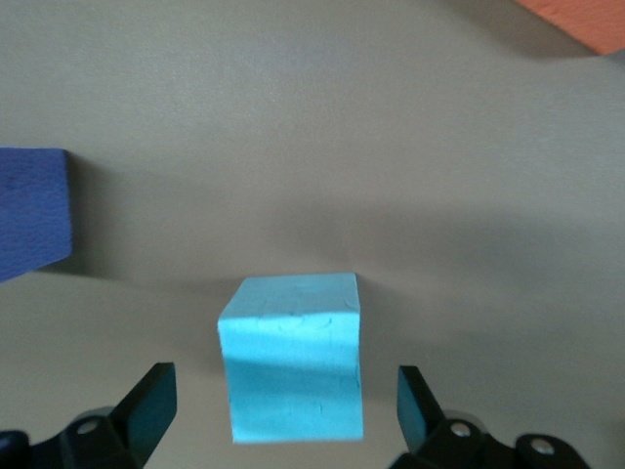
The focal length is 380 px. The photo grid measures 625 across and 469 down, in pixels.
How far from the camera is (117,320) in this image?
0.735ft

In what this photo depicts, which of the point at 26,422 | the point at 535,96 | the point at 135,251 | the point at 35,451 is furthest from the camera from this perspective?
the point at 26,422

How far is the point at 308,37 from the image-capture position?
0.613ft

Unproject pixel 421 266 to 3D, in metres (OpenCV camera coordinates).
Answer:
(0.058, 0.017, 0.207)

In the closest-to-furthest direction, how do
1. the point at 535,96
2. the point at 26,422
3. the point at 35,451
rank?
the point at 35,451
the point at 535,96
the point at 26,422

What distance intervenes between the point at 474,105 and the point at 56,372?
28.8 centimetres

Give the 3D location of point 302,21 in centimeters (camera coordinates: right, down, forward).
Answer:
(-0.6, -10.6, 18.5)

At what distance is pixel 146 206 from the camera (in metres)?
0.209

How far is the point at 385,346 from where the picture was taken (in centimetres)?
21.8

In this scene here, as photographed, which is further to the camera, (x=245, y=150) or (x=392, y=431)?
(x=392, y=431)

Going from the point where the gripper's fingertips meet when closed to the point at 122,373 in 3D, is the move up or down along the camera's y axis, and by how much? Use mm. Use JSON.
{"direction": "down", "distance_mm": 25}

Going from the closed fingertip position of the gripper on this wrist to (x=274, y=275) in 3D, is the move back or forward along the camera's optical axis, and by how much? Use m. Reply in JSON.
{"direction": "forward", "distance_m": 0.049}

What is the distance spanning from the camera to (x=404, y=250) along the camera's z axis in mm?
206

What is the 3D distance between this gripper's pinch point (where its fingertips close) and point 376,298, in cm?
7.1

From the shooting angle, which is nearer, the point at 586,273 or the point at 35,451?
the point at 35,451

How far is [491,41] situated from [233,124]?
13.5cm

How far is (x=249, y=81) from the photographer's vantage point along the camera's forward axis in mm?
193

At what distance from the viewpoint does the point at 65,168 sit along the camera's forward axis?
20.5 centimetres

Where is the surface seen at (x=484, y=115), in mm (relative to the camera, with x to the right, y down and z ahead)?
(86, -61, 190)

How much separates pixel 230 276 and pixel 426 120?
5.28 inches

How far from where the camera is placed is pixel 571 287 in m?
0.206

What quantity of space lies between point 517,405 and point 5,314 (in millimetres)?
312

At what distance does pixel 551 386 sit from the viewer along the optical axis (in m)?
0.218

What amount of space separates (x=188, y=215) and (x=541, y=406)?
23.3 centimetres

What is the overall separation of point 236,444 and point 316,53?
0.234m

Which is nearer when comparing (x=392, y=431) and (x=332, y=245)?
(x=332, y=245)

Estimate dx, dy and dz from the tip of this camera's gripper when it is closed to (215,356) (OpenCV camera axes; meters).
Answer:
(-0.049, 0.012, 0.061)
